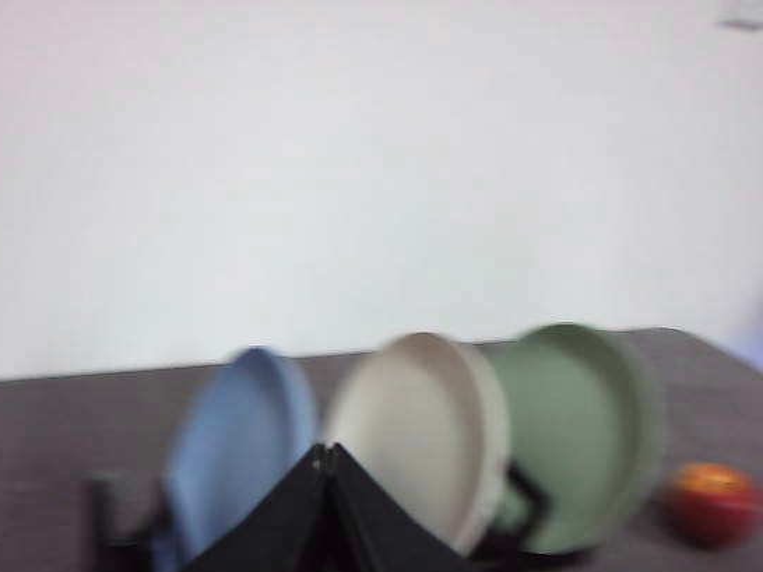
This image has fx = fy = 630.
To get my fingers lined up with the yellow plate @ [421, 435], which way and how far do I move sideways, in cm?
My estimate is 7.7 centimeters right.
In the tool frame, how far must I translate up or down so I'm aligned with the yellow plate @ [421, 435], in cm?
Move 18.9 centimeters down.
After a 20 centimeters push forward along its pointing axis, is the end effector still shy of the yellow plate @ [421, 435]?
Yes.
